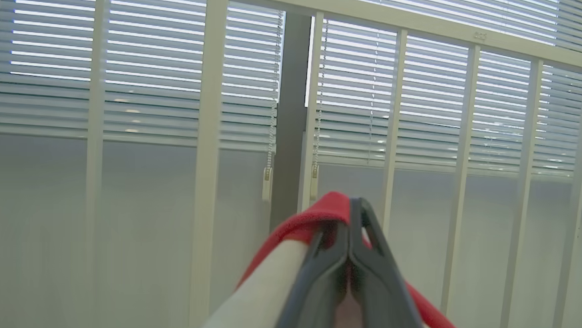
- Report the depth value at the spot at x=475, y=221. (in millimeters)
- 822mm
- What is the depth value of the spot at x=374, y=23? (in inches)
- 24.8in
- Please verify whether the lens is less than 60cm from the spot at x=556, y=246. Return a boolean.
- false
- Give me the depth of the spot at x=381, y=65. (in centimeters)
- 74.8cm
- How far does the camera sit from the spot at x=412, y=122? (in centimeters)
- 76.3cm
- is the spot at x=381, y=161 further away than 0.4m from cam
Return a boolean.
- true
